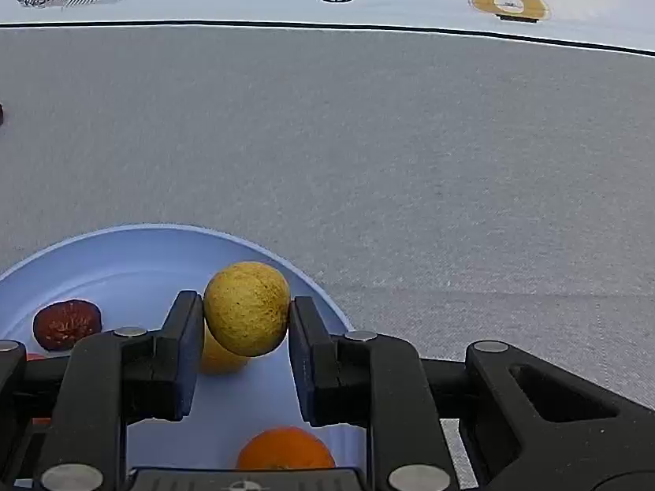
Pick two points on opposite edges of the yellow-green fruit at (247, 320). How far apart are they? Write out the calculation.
Physical size ≈ 2.5 cm
Edge pixels: (247, 262), (247, 356)
Size in the image = 356 − 262 = 94 px
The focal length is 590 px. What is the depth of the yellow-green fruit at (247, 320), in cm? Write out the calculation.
Depth = focal length × physical size / size in the image = 590 × 2.5 / 94 = 15.7 cm
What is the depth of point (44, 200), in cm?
33.0
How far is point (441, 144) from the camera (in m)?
0.333
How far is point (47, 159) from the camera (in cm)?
35.2
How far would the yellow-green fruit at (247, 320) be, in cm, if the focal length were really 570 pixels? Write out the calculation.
Depth = focal length × physical size / size in the image = 570 × 2.5 / 94 = 15.2 cm
